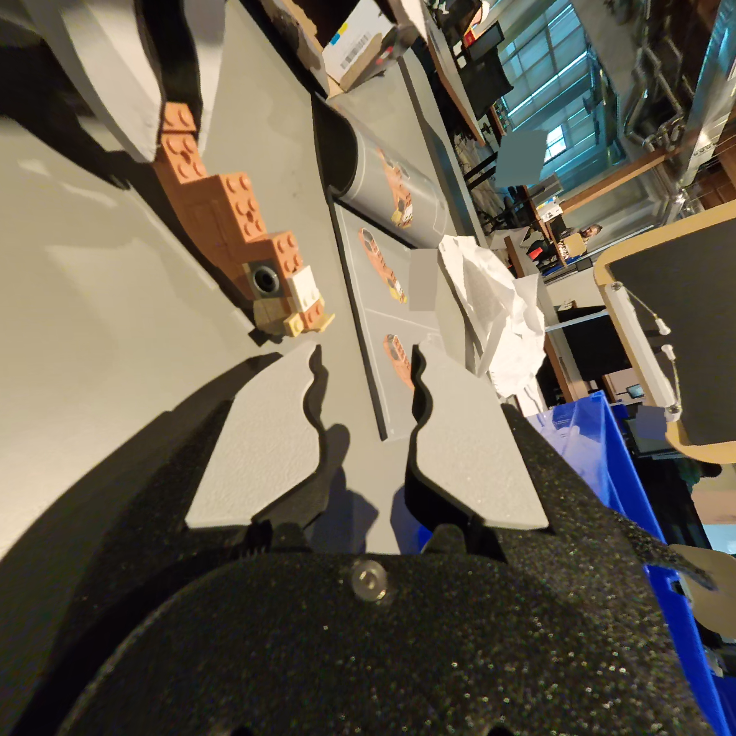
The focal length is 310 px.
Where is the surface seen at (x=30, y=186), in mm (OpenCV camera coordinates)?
(-112, -60, 103)

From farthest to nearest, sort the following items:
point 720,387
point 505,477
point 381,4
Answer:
point 720,387 > point 381,4 > point 505,477

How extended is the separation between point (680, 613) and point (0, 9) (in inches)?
21.46

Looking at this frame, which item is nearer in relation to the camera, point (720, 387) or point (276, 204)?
point (276, 204)

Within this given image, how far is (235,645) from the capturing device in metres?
0.043

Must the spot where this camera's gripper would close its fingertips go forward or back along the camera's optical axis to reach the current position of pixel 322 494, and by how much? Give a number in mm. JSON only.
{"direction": "back", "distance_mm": 66}

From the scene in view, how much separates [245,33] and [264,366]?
0.850ft

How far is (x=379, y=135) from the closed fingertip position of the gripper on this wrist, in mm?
350

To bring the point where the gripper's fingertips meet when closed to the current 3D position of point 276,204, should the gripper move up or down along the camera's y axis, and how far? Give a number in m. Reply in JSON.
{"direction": "up", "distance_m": 0.092}

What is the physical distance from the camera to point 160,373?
0.114 m

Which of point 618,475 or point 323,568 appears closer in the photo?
point 323,568

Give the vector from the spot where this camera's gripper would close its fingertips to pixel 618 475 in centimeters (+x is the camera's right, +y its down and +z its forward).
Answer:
(28.2, 13.0, 20.2)

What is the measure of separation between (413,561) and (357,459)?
124 mm

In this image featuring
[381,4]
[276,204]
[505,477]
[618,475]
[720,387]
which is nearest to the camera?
[505,477]

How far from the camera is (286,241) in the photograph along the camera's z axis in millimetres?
127

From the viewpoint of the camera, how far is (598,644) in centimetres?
4.4

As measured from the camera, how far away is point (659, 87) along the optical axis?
15.049 ft

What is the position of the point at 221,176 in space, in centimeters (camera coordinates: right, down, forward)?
(-5.3, -7.0, 11.3)

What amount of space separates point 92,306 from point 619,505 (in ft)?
1.563

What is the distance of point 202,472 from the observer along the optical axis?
7.1 centimetres

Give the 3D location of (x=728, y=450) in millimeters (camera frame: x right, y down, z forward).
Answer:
(459, 106, 393)

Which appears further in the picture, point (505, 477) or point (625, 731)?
point (505, 477)

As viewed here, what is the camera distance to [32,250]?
0.321 ft

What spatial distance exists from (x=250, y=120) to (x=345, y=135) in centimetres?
8.0

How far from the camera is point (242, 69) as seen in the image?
0.210m

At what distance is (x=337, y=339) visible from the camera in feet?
0.642
